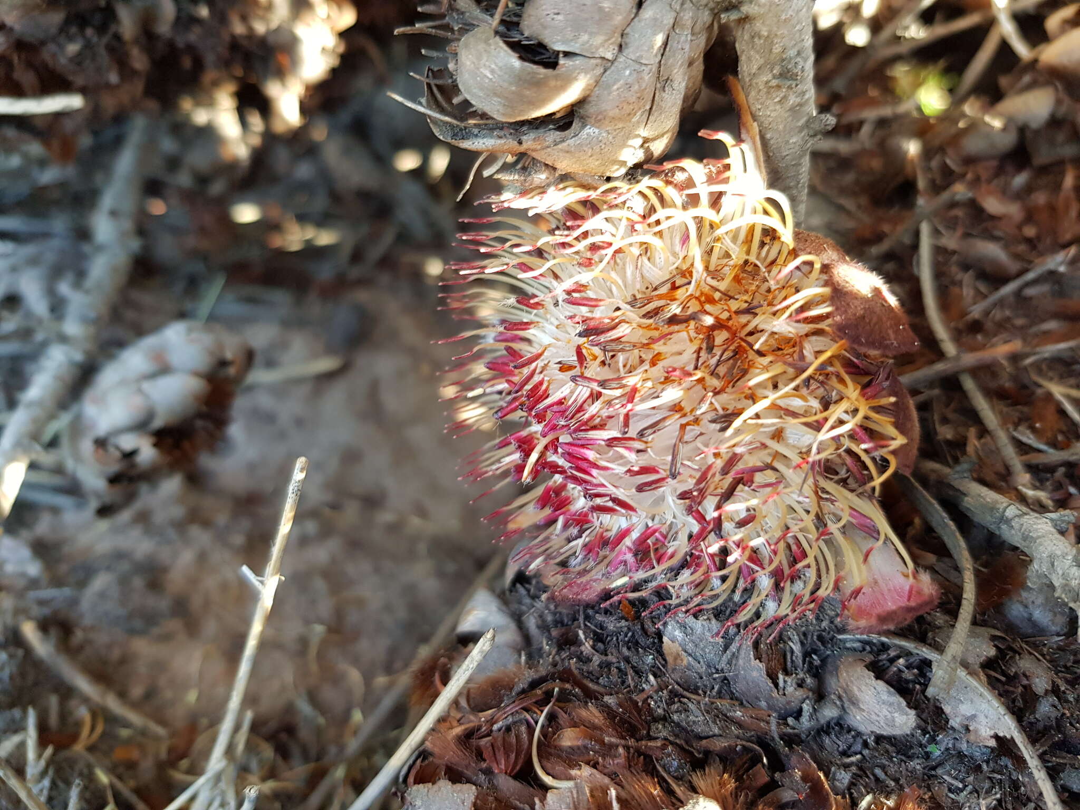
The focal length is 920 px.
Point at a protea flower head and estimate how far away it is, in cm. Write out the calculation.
Position in the image: (688, 397)
Endpoints: (493, 203), (908, 618)
Size in pixels = √((908 - 493)² + (618 - 203)²) = 587 px
Actual size ≈ 5.5 cm
Depth = focal length · actual size / size in pixels = 920 · 5.5 / 587 = 8.6 cm
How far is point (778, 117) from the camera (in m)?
0.088
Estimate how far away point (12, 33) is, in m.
0.094
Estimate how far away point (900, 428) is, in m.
0.082
